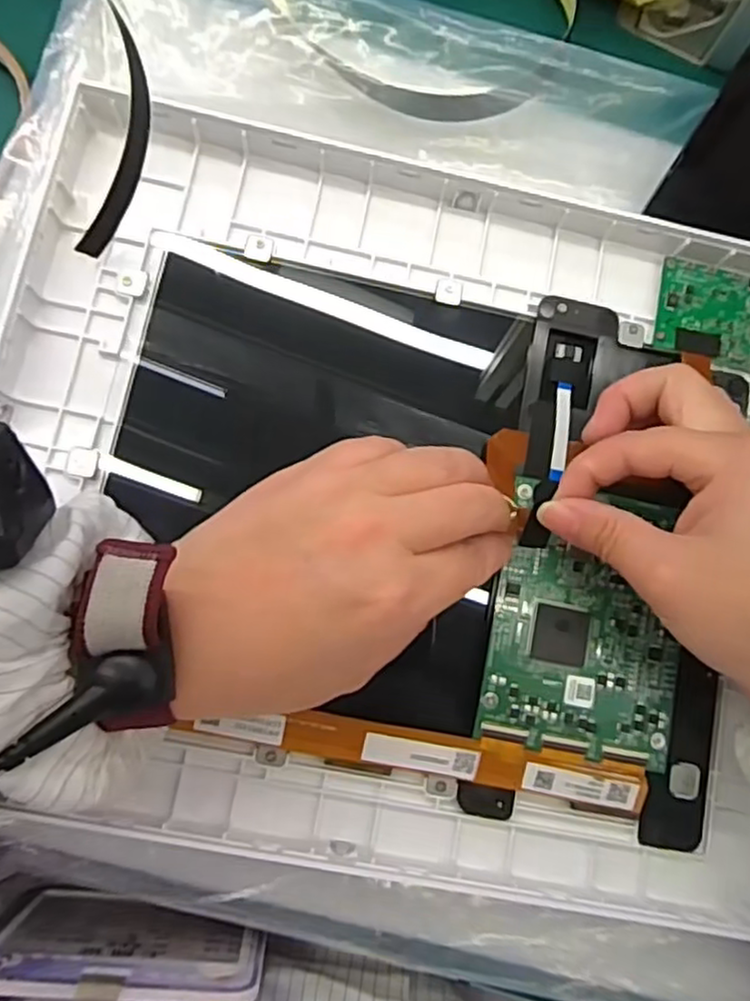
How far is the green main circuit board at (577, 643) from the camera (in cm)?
25.2
